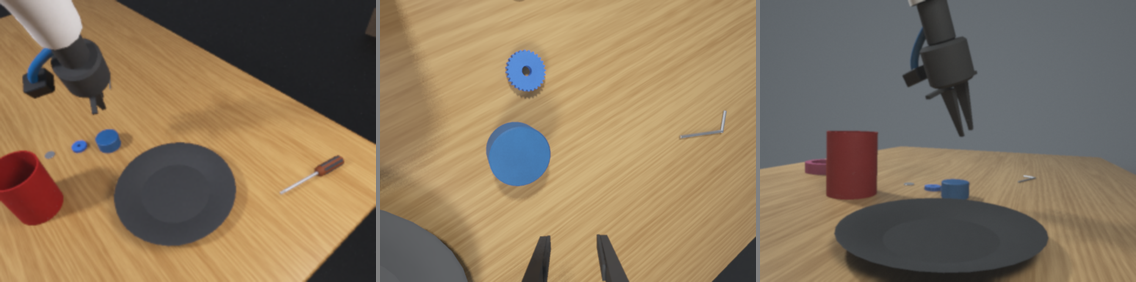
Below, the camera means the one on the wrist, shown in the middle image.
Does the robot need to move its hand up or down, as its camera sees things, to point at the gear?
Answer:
Up
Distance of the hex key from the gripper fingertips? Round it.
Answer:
27 centimeters
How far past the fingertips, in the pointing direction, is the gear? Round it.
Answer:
9 centimeters
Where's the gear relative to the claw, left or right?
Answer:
Left
